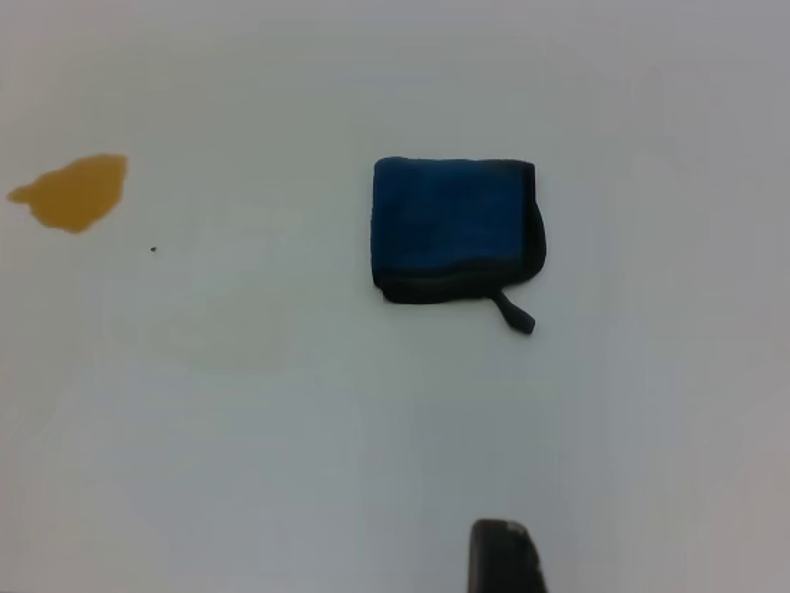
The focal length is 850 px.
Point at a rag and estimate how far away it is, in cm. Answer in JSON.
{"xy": [455, 224], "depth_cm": 57.7}
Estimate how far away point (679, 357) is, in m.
0.54
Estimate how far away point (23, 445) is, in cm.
52.0
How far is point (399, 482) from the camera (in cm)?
50.2
